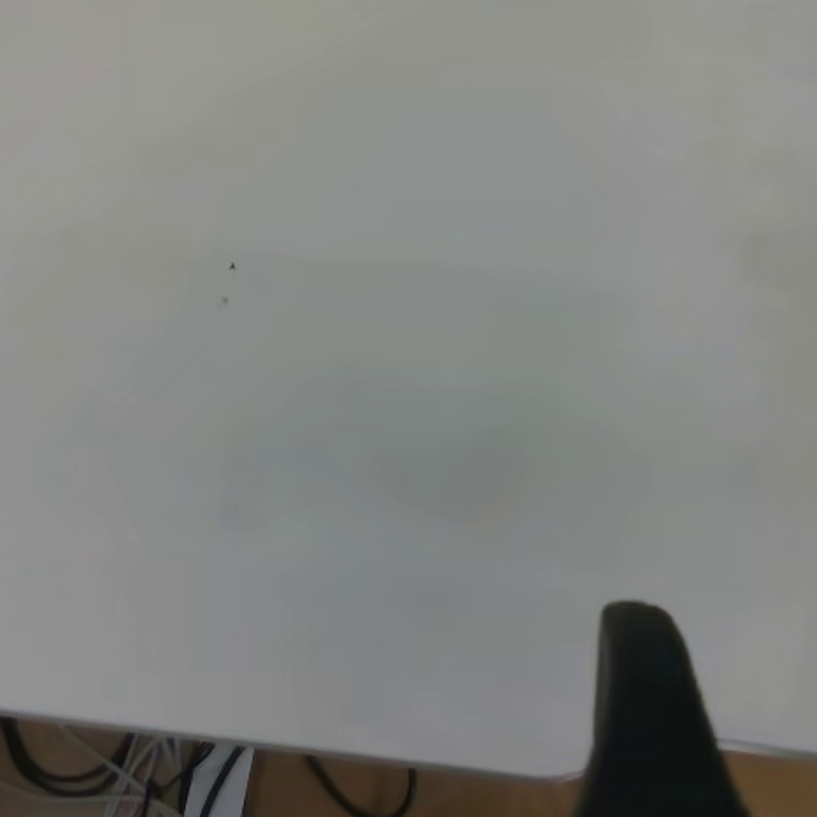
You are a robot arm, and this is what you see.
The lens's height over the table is 0.47 metres.
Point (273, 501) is 0.00 metres above the table.
